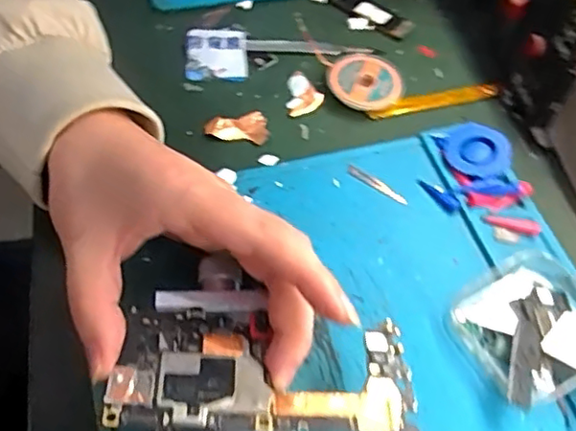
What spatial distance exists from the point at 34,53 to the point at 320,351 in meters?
0.203

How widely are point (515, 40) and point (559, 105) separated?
0.167 ft

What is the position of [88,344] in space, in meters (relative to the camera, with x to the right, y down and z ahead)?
(-0.079, 0.051, 0.240)

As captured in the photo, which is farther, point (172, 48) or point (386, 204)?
point (172, 48)

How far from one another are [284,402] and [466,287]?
0.405 feet

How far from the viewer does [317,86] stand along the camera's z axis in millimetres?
395

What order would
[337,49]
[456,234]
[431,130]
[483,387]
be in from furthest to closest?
[337,49] > [431,130] > [456,234] > [483,387]

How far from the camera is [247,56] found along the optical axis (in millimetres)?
407

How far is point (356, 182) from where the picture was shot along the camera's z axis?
0.355 meters

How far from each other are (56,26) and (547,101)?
0.275m

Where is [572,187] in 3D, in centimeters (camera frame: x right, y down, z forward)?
(16.2, -1.6, 36.1)

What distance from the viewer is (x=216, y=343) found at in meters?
0.255

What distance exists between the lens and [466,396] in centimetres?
28.7

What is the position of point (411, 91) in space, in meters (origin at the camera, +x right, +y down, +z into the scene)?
(0.080, -0.081, 0.413)

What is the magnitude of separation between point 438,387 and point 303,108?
0.185 metres

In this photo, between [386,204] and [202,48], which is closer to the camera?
[386,204]

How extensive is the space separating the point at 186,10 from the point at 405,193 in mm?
201

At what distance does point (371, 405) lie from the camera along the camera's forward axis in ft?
0.800

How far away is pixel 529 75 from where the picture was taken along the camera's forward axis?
0.377 meters

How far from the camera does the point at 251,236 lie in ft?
0.771

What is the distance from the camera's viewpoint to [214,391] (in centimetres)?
24.0

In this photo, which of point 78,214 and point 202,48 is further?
point 202,48

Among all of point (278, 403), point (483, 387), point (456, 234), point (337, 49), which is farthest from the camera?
point (337, 49)
